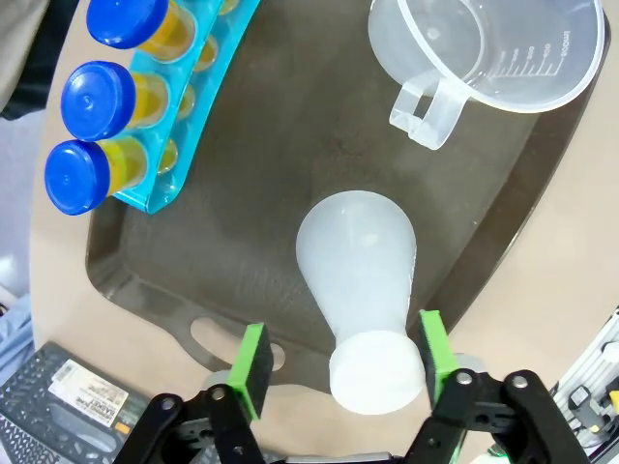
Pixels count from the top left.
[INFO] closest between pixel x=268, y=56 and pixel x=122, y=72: Pixel x=122, y=72.
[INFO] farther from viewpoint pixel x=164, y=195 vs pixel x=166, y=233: Pixel x=166, y=233.
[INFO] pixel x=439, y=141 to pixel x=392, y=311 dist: 7.4 centimeters.
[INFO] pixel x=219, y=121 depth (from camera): 22.4 centimeters.
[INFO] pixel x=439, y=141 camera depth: 13.3 centimeters.
